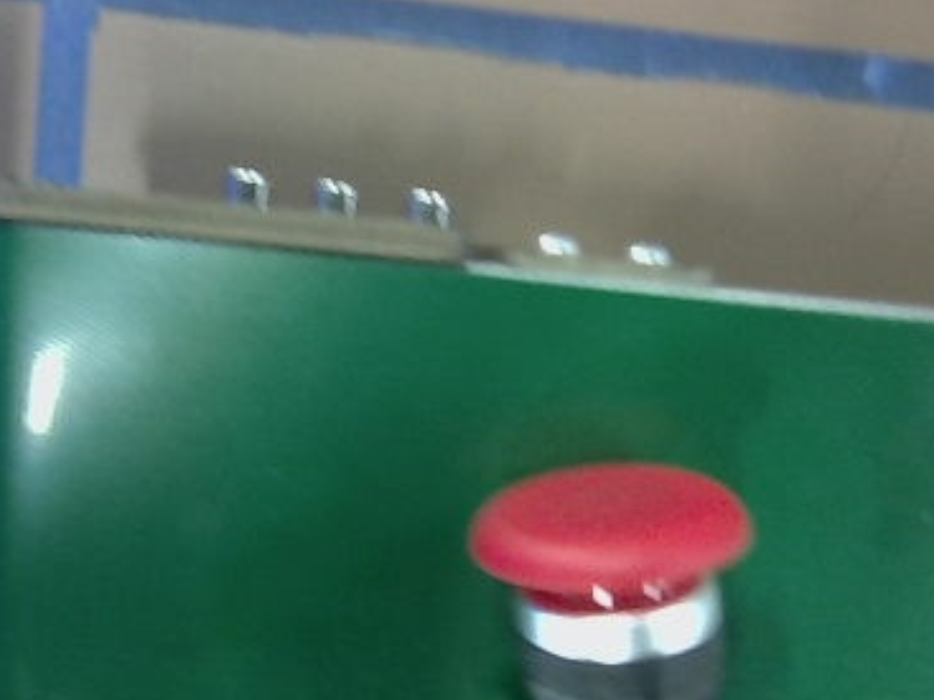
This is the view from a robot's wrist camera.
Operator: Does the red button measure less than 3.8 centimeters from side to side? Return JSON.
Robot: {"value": true}
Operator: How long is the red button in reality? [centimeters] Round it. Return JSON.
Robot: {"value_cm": 4}
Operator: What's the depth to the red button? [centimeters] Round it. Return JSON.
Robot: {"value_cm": 18}
